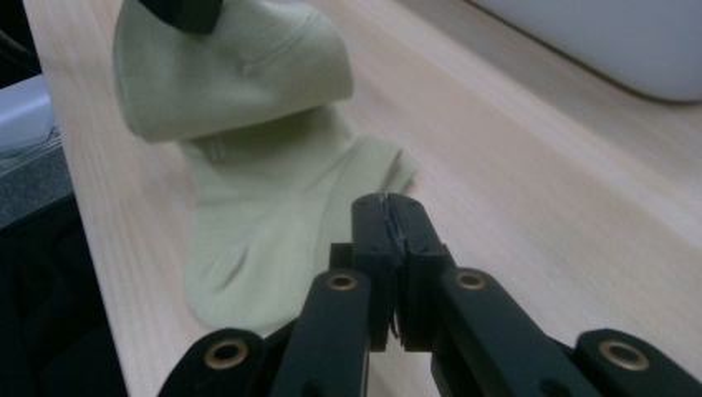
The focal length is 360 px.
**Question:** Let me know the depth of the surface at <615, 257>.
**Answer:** 13.1 cm

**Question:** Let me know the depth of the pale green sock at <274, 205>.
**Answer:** 15.7 cm

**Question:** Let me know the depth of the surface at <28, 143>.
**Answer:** 109.1 cm

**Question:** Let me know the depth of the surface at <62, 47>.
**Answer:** 25.1 cm

